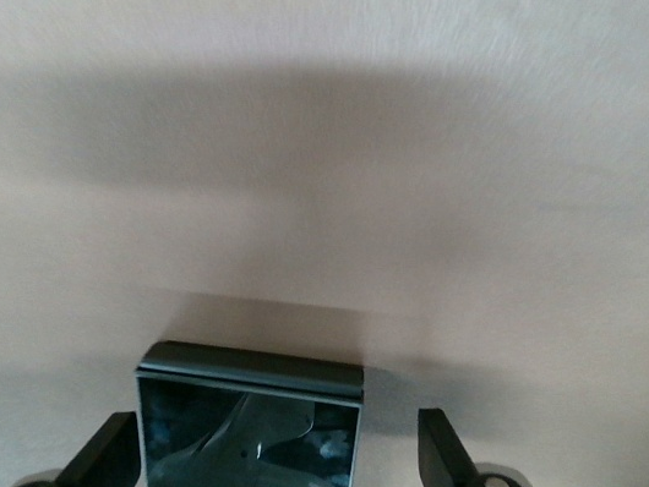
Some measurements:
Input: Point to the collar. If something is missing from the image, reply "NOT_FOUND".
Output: NOT_FOUND
Input: So how far away from us is pixel (x=246, y=170) in this picture in centimetres? Answer in a sentence.
Output: From where the picture was taken, pixel (x=246, y=170) is about 13.4 cm away.
Input: Distance, pixel (x=268, y=149) to pixel (x=222, y=376) in centimetres? Answer in a sentence.
Output: Measured point to point, pixel (x=268, y=149) and pixel (x=222, y=376) are 6.9 cm apart.
